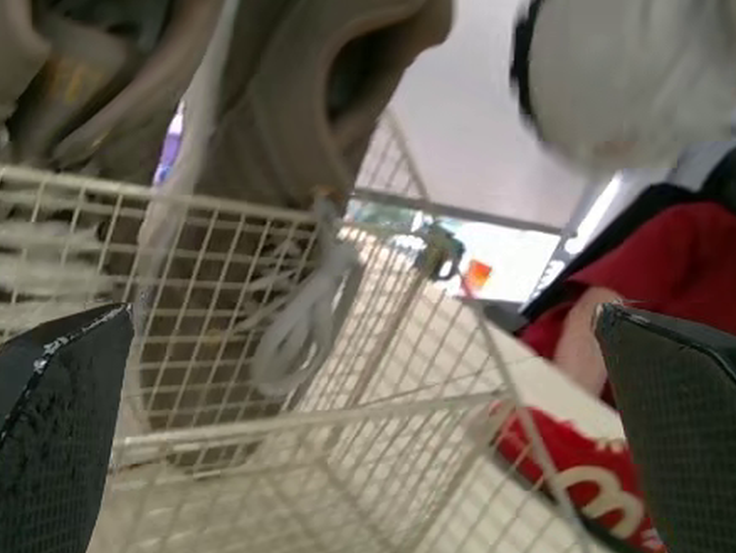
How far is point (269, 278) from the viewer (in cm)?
24.9

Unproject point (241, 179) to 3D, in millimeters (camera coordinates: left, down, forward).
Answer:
(45, -36, 235)

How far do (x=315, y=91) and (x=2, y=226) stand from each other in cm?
11.0

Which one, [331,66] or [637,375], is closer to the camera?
[637,375]

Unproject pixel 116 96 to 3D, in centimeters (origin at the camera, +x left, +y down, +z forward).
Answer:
(7.2, -5.2, 18.4)

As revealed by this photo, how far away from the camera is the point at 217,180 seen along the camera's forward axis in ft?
0.781

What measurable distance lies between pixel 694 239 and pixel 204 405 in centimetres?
97.3

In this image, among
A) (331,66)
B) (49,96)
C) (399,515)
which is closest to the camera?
(49,96)

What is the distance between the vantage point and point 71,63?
6.79 inches

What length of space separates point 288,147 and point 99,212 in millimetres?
70

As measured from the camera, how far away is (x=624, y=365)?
0.321 ft

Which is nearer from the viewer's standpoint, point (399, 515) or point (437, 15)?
point (437, 15)

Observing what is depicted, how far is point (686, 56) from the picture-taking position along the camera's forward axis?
0.628ft

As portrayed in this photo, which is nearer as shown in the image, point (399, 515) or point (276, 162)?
point (276, 162)

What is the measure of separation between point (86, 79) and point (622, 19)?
150 millimetres

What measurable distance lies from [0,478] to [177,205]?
17.4cm

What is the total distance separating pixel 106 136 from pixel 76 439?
0.126 meters

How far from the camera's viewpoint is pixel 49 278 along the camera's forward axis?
19.2cm

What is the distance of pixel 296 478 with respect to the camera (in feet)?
1.212

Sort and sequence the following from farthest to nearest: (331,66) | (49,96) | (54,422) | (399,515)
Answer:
(399,515)
(331,66)
(49,96)
(54,422)

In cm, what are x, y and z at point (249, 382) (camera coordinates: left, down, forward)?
(4.7, 4.2, 26.0)

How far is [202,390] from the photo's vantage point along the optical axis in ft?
0.865

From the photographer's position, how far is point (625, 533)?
18.23 inches
